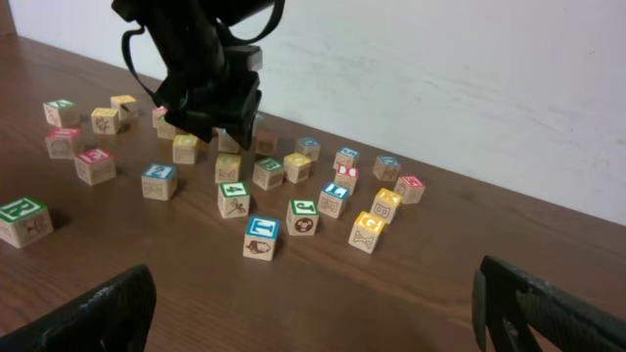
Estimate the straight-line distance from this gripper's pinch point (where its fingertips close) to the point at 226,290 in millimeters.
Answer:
217

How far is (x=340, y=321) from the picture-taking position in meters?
0.282

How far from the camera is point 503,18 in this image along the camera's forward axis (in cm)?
47.6

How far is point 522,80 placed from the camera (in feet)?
1.652

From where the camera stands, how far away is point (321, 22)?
563 mm

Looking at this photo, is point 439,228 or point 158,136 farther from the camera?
point 158,136

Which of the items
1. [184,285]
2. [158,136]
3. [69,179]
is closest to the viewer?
[184,285]

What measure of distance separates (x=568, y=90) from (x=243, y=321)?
0.571 m

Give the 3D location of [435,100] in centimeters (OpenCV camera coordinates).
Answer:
(22.3, -13.2, 56.0)

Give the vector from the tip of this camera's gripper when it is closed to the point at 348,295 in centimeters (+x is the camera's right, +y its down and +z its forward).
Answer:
(3.8, 8.3, 21.3)

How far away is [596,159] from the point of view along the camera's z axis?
51.9 cm

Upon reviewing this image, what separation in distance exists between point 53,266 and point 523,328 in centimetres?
34.1

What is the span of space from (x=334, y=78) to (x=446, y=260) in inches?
14.92

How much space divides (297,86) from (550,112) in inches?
17.24

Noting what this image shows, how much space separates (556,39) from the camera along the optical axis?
1.531 feet

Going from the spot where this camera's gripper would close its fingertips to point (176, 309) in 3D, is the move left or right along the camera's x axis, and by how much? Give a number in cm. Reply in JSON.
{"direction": "left", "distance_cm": 11.0}

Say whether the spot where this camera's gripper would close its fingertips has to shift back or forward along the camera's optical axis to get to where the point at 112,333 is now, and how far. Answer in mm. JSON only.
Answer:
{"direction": "back", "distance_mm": 22}

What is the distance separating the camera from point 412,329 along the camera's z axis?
289mm

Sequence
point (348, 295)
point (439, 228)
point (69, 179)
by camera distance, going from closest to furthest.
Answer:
point (348, 295), point (69, 179), point (439, 228)

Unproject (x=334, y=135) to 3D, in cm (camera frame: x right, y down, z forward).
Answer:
(4.9, -7.9, 64.2)

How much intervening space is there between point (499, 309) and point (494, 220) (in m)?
0.463

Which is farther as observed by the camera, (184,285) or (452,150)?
(452,150)

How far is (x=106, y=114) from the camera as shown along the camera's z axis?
1.526 ft

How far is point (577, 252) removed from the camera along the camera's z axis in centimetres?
45.1

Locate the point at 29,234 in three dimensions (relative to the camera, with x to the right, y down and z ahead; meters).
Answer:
(-0.255, 0.054, 0.286)

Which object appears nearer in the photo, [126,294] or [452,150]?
[126,294]

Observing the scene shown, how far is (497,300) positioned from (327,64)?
562 mm
